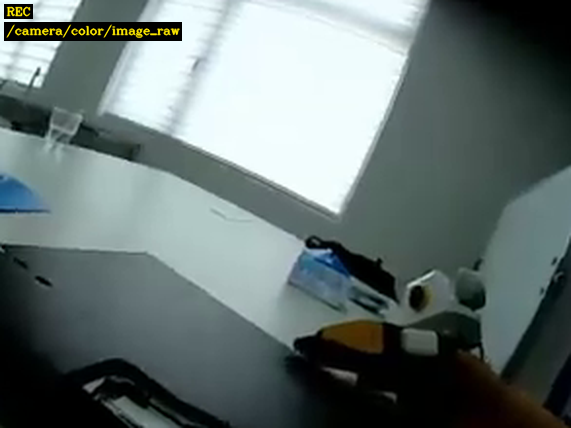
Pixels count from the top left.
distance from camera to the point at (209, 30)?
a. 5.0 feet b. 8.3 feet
b.
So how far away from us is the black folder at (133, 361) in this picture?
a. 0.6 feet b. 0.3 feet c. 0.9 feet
a.
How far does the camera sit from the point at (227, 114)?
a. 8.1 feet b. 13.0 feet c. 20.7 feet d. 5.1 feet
a.
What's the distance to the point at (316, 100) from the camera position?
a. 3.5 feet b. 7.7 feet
b.
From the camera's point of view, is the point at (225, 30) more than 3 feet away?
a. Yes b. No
a.
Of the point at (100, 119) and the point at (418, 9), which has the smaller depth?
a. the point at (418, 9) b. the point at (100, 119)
a.
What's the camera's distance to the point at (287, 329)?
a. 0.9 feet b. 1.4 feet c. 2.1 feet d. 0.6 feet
b.
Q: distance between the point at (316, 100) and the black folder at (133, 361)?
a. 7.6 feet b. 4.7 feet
a.
